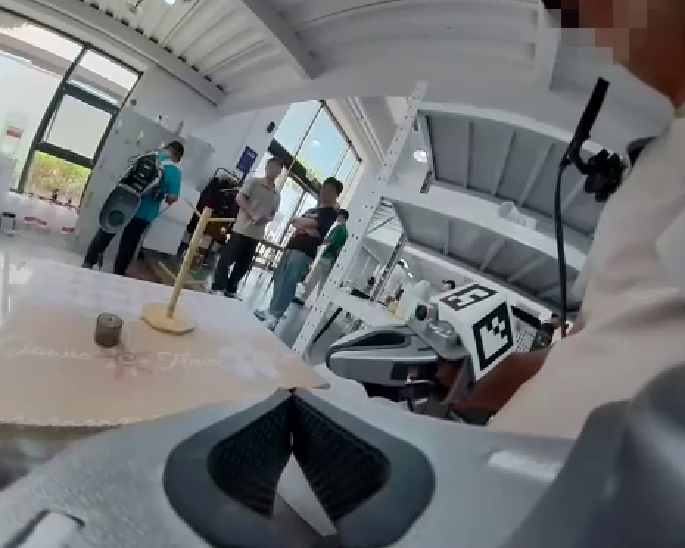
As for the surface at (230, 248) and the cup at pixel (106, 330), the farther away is the surface at (230, 248).
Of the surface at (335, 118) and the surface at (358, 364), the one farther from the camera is the surface at (335, 118).
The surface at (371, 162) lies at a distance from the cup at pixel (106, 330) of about 7.08 m.
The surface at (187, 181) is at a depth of 2.52 m.
